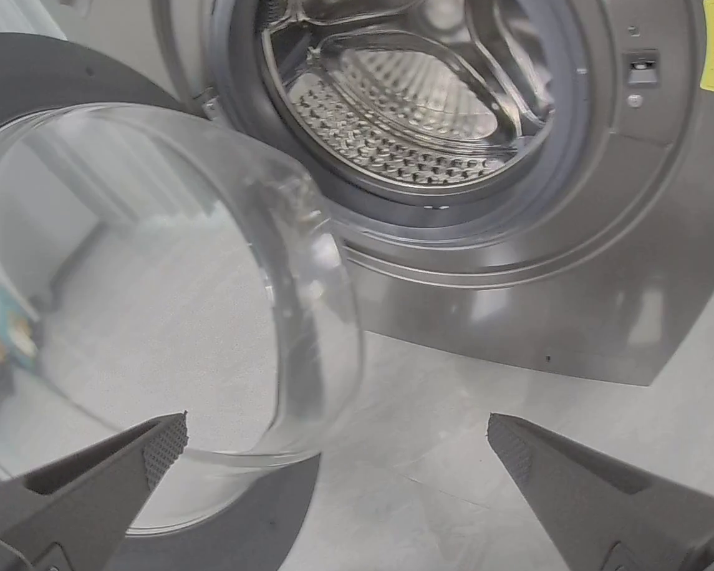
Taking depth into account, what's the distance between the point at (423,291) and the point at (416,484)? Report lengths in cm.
I'd say 31.3 centimetres.

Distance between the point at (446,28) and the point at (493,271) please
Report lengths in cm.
Just about 34.8 centimetres.

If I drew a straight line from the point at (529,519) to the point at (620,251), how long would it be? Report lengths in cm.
38.4 centimetres

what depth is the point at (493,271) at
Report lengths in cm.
Close to 33.3 centimetres.

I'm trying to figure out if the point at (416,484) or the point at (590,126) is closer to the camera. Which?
The point at (590,126), I think.

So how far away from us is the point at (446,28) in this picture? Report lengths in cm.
The depth is 37.2 centimetres.

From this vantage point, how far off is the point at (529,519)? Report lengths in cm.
Somewhere near 37.7 centimetres.

